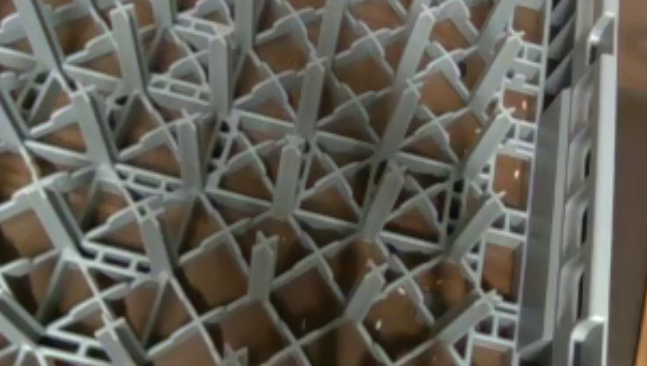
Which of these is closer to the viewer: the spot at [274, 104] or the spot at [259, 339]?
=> spot at [259, 339]
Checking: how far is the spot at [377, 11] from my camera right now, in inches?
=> 19.3
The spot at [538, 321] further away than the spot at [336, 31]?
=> No
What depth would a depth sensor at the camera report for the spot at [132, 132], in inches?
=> 17.0
